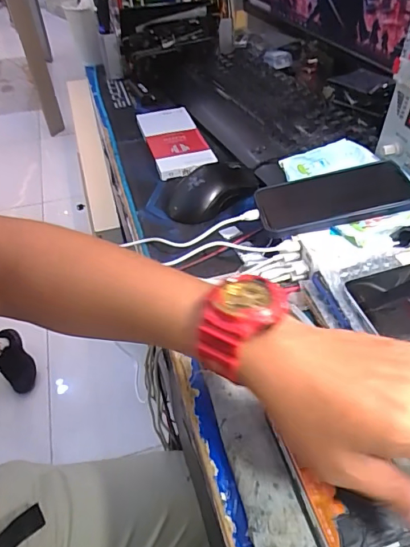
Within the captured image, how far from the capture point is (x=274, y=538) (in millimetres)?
283

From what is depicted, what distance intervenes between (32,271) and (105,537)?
357 millimetres

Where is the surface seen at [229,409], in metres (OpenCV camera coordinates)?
(0.019, 0.108, 0.353)

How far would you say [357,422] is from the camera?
0.234m

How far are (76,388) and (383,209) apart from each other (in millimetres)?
1171

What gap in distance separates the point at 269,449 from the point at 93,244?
0.205 metres

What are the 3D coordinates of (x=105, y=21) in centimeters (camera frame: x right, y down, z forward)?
(-18.6, -46.8, 81.1)

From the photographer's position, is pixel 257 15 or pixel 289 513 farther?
pixel 257 15

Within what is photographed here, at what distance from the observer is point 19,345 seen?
1.354m

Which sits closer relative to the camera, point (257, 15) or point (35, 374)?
point (257, 15)

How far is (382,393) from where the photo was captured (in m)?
0.238

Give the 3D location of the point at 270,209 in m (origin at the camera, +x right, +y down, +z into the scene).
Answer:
(0.077, -0.074, 0.512)

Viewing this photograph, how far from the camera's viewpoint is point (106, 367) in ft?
4.538

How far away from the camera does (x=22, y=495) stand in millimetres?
508

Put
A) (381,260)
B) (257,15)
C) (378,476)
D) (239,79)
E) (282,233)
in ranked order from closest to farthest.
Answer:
(378,476) → (381,260) → (282,233) → (239,79) → (257,15)

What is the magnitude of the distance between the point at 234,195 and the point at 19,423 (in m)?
1.136

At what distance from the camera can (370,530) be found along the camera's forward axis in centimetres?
28.3

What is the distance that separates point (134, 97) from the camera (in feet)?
2.639

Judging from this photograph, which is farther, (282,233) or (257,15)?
(257,15)

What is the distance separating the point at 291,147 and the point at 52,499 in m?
0.533

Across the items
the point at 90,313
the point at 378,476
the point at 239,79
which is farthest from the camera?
the point at 239,79

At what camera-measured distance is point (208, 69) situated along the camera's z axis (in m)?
0.788

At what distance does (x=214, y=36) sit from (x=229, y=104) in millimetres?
226
